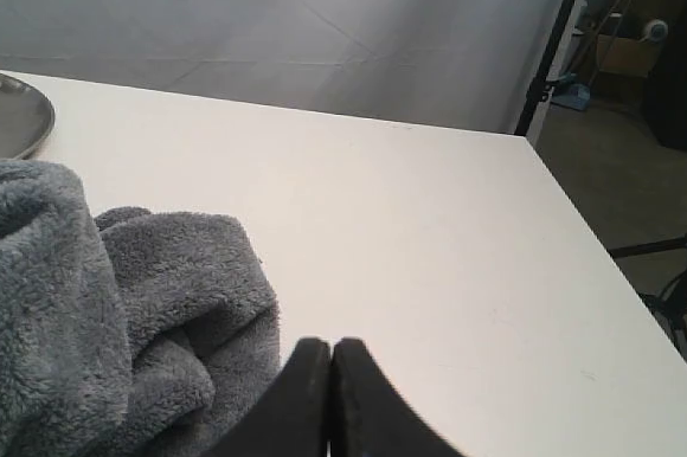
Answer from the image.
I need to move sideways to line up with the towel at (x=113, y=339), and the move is 88 millimeters to the left.
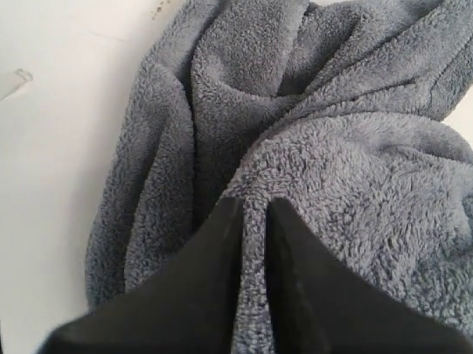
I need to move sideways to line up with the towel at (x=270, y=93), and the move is 14 millimeters to the right.
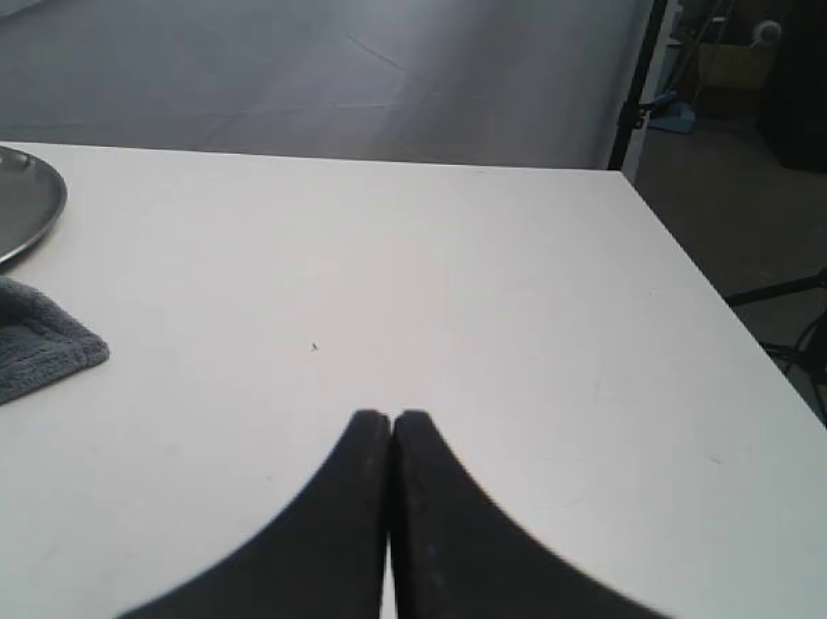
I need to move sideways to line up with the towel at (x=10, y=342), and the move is 206 millimeters to the left.
